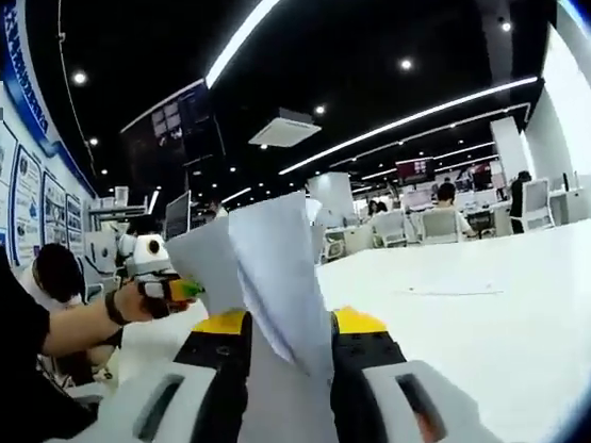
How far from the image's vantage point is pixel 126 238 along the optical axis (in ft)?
0.975

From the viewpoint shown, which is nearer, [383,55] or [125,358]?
[125,358]

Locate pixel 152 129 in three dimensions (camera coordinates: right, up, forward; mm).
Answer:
(-660, 422, 821)

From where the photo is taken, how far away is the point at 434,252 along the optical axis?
2.503 feet

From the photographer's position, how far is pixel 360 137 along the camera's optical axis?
433.6cm

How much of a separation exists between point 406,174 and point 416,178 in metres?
0.172

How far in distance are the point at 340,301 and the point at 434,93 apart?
4.088 m

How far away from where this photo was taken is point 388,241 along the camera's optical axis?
346.4cm

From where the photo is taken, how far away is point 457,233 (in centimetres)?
187.7

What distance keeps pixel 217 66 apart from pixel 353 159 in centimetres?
437.0

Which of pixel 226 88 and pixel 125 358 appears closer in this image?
pixel 125 358

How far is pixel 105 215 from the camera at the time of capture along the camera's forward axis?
13.230ft

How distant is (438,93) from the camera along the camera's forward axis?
2845 millimetres

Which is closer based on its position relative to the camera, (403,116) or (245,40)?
(245,40)

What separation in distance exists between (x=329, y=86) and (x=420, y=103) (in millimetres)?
1853

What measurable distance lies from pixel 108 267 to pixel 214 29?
399.0 cm

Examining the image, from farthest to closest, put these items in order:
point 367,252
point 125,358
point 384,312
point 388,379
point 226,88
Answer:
point 226,88 > point 367,252 > point 384,312 > point 125,358 > point 388,379

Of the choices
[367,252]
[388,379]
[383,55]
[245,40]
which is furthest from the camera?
[383,55]

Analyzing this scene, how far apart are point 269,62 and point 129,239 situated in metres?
2.745

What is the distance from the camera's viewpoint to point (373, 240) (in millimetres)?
3583

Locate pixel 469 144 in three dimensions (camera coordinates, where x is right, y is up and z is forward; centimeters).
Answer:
(482.5, 205.6, 454.6)

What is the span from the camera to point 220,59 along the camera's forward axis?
62.92 inches

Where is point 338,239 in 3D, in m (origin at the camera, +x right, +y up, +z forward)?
(0.747, -0.311, 3.887)
